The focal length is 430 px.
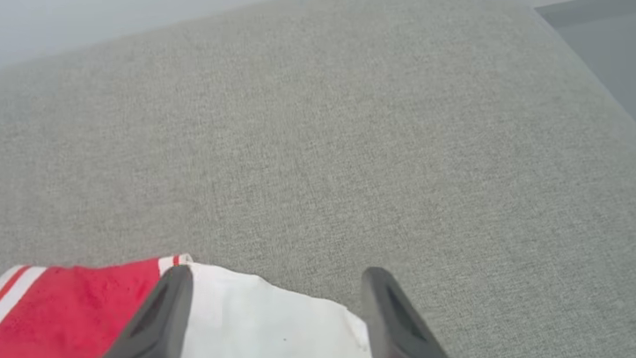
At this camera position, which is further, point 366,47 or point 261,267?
point 366,47

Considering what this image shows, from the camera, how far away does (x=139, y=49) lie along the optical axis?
37.9 centimetres

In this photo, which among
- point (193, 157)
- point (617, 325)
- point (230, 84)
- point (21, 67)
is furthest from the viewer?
point (21, 67)

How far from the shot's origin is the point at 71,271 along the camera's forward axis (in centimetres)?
23.0

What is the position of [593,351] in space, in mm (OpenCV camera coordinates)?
(133, 84, 220)

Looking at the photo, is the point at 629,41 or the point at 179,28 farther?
the point at 629,41

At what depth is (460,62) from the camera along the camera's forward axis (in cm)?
34.7

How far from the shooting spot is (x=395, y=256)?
0.246m

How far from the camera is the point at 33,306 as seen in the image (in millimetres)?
215

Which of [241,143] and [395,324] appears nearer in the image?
[395,324]

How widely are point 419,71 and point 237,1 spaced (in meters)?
0.342

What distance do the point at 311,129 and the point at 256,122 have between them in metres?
0.039

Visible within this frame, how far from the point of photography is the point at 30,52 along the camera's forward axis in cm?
54.3

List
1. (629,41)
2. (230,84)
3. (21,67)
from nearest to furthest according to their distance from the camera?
1. (230,84)
2. (21,67)
3. (629,41)

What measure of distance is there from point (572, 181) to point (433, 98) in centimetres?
10.1

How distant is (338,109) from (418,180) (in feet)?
0.254

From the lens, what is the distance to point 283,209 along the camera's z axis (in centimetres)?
26.3

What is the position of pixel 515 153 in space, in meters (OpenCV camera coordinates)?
(0.124, -0.016, 0.292)

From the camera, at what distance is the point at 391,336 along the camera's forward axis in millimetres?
86

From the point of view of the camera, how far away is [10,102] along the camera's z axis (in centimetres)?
33.8

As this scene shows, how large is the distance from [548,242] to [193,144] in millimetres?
224

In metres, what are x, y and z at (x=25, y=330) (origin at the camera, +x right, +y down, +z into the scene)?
(-0.153, 0.079, 0.209)

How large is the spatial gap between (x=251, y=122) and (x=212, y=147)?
33mm
